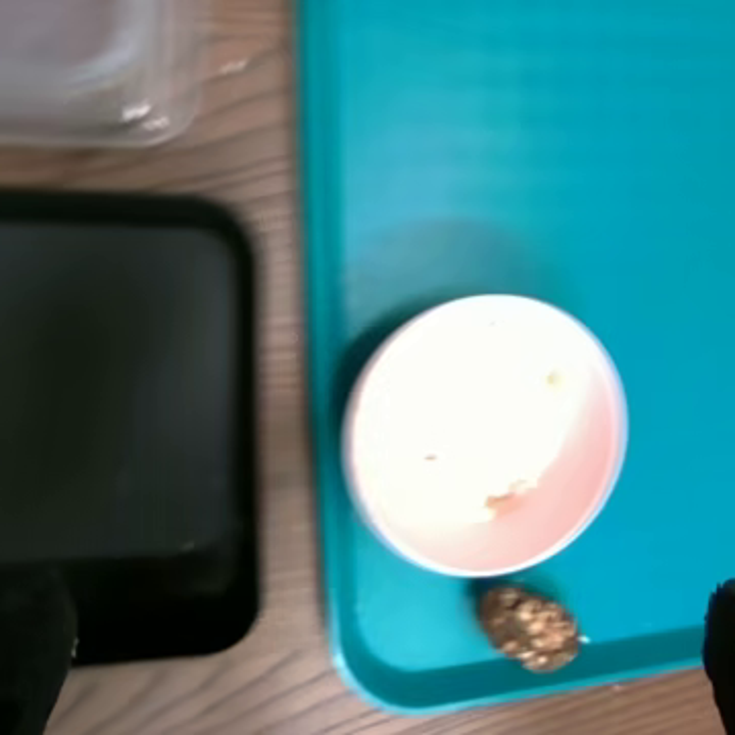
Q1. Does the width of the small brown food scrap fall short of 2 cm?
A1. no

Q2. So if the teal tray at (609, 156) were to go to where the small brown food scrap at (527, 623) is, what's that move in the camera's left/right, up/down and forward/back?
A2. 4.0 cm to the left, then 22.8 cm down, then 0.0 cm back

